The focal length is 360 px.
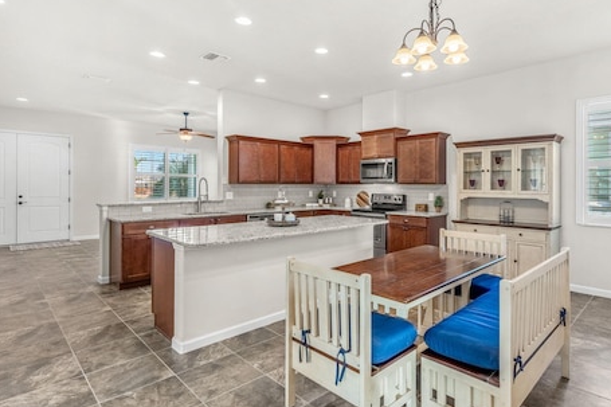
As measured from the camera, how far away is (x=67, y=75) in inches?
225

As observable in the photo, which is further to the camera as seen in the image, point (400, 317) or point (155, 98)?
point (155, 98)

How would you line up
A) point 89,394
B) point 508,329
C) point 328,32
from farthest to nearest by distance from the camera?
point 328,32, point 89,394, point 508,329

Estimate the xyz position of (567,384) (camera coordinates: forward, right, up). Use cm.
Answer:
(236, 179, -123)

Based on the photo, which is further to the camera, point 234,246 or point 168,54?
point 168,54

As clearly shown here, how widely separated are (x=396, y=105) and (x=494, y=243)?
140 inches

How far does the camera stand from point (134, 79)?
19.1ft

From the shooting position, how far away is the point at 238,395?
2456 mm

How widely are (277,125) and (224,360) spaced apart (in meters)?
4.83

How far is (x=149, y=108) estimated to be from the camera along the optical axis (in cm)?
795

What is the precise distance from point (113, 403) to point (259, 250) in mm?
1530

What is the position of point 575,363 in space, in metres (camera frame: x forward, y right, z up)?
(2.63, 2.07, -1.22)

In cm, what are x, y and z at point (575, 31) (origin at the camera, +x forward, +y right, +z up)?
(340, 284, 181)

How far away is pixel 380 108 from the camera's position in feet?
20.2

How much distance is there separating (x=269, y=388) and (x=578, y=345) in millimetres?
2555

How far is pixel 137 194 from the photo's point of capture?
9.72m

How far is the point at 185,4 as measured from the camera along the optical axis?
3259 mm

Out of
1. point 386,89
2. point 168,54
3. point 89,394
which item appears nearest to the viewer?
point 89,394

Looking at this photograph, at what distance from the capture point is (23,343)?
3374 mm

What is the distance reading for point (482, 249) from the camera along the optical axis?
3090mm

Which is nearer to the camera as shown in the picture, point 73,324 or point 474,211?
point 73,324

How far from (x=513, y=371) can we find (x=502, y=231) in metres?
3.16

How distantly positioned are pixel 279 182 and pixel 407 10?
406 centimetres
